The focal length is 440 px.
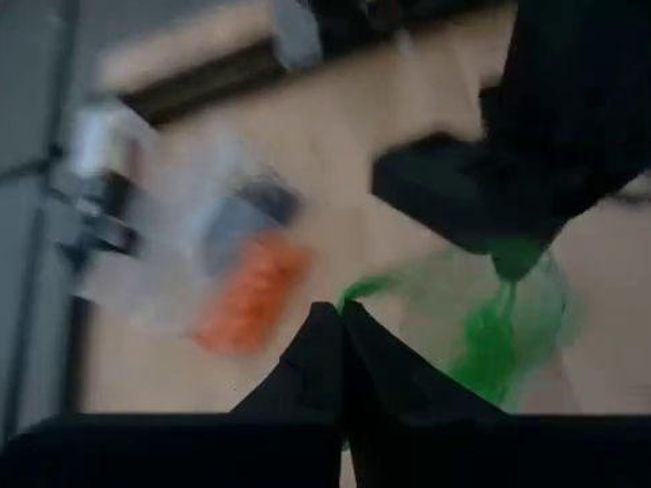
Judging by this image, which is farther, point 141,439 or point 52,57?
point 52,57

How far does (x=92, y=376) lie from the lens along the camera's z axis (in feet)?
1.548

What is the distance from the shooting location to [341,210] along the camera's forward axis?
45.3 cm

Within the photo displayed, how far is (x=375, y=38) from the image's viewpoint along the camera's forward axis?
515 millimetres

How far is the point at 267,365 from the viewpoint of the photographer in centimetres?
41.6

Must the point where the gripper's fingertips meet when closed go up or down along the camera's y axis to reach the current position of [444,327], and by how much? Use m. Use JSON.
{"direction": "down", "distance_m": 0.052}

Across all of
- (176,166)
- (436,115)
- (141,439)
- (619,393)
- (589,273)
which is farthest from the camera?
(176,166)

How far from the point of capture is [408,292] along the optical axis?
1.317ft

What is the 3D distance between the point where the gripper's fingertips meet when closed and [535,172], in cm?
9.6

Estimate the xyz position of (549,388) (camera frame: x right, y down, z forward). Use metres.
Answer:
(0.171, 0.110, 0.341)

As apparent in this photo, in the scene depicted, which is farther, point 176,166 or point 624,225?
point 176,166

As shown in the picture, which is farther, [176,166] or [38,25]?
[38,25]

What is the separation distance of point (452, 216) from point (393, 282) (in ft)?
0.885

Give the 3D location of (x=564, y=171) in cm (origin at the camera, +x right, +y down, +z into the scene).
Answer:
(9.4, -2.9, 17.8)

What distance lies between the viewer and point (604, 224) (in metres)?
0.374

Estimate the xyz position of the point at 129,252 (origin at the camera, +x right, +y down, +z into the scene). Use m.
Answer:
(-0.211, 0.009, 0.460)

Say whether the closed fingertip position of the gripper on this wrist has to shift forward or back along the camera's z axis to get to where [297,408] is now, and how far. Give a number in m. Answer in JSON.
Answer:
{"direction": "back", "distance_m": 0.050}

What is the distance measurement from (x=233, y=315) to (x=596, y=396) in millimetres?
300

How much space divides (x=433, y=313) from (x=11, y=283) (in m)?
1.801

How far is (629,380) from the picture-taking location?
328 mm

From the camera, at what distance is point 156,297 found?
0.432 metres

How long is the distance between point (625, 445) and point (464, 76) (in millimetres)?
488

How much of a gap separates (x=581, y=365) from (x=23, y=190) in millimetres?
2123

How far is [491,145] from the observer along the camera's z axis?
164mm

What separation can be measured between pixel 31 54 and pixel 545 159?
277.4 centimetres

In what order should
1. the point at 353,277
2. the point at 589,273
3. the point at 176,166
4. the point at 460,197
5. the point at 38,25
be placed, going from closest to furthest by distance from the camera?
the point at 460,197 → the point at 589,273 → the point at 353,277 → the point at 176,166 → the point at 38,25

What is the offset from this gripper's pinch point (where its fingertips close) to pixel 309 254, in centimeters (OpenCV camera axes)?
(-2.1, -1.0, 33.6)
